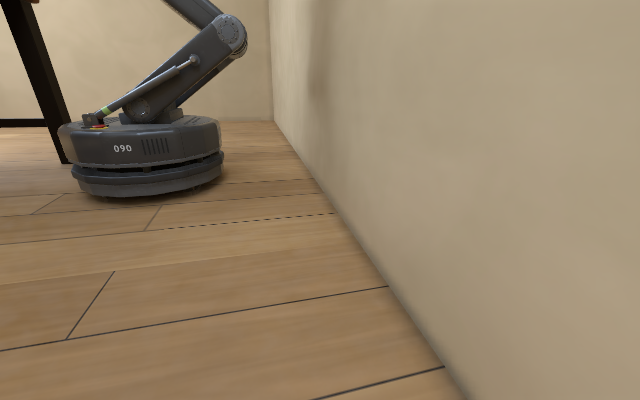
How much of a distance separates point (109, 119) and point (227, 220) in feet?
2.281

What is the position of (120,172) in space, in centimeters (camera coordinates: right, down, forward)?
(-66.5, -9.2, 88.0)

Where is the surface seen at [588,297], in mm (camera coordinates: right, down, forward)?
(221, 80, 217)

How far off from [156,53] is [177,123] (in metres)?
2.254

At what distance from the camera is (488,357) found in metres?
0.321

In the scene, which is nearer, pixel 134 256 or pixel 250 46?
pixel 134 256

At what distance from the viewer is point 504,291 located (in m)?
0.293

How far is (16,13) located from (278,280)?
5.116 feet

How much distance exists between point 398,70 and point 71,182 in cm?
133.3

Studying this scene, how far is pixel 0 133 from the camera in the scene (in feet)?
6.645

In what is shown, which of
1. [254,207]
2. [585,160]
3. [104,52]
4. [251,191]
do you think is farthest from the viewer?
[104,52]

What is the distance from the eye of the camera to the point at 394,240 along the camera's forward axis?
525mm

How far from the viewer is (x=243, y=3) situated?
2595 mm

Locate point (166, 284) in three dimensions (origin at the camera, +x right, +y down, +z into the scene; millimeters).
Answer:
(-322, 177, 554)

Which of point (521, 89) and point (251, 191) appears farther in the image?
point (251, 191)

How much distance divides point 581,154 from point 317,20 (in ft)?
3.201

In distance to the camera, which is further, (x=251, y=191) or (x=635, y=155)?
(x=251, y=191)

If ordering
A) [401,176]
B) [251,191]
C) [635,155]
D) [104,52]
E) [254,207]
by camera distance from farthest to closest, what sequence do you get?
[104,52] → [251,191] → [254,207] → [401,176] → [635,155]

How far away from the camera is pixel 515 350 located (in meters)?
0.285

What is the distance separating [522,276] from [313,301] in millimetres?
353

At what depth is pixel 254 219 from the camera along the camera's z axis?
2.713ft

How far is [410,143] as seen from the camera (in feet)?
1.462

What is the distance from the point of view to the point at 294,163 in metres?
1.422
